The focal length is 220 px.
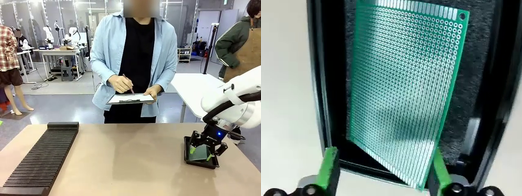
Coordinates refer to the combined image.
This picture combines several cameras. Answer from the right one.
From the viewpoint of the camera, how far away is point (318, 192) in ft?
0.312

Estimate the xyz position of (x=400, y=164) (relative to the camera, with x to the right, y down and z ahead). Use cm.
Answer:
(0.7, 4.8, 15.5)

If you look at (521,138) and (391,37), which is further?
(521,138)

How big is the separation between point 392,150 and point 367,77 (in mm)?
56

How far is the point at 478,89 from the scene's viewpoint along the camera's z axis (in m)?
0.140

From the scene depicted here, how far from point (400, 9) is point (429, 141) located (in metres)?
0.084

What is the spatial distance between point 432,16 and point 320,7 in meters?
0.070

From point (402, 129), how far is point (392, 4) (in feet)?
0.272

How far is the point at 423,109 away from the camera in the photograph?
0.136 m

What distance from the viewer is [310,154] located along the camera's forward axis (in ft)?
0.754

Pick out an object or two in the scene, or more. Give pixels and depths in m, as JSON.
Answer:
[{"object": "PCB", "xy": [407, 99], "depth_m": 0.141}]

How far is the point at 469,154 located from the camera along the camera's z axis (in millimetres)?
163

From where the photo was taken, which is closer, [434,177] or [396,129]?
[434,177]

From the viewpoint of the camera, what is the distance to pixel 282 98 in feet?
0.671

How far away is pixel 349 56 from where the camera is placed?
0.515ft

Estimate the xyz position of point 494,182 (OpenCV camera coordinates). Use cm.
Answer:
(9.9, 8.0, 18.2)

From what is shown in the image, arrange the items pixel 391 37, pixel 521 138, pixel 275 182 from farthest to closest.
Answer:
pixel 275 182 → pixel 521 138 → pixel 391 37

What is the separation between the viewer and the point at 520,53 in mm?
108
